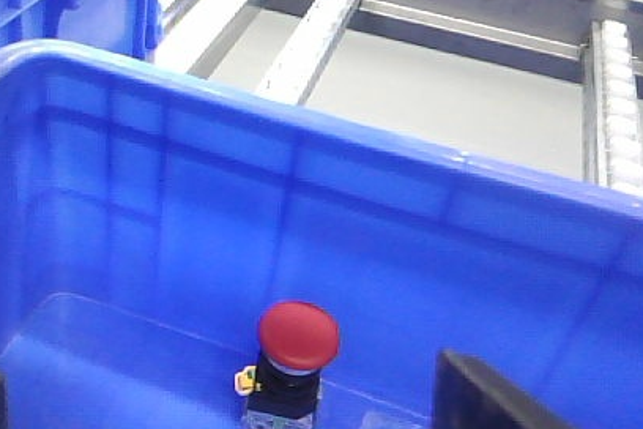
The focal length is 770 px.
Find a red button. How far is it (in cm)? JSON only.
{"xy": [298, 333], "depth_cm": 34.7}
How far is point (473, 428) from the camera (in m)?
0.10
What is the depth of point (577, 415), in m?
0.37
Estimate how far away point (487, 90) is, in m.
0.82
